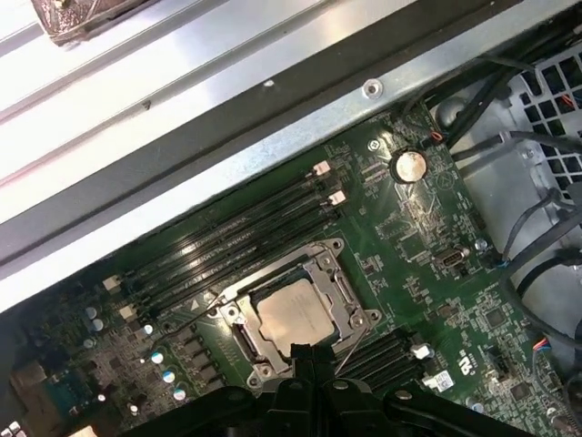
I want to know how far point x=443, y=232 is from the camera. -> 248 millimeters
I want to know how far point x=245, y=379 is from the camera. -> 248 millimeters
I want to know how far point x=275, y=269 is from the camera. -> 241 millimeters
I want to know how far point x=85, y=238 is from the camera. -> 88 millimeters
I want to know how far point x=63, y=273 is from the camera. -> 89 millimeters
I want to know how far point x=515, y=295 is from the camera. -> 246 millimeters
